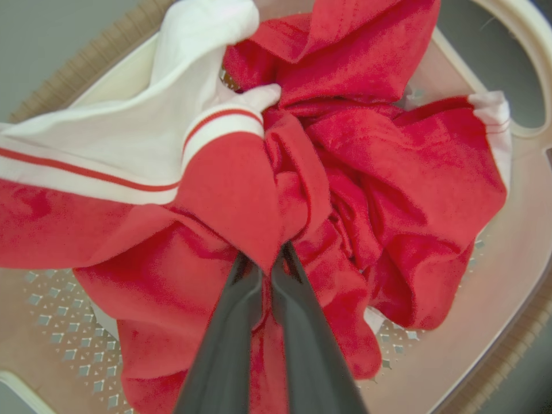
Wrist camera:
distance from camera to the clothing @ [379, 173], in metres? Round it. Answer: Approximately 0.14 m
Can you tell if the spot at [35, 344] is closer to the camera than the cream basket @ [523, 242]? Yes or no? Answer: Yes
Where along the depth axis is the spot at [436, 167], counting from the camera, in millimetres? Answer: Approximately 151 mm
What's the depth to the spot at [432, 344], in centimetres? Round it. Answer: Approximately 16 cm
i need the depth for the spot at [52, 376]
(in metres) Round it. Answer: Approximately 0.14 m
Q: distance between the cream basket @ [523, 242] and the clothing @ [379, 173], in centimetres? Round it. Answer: Approximately 10 cm
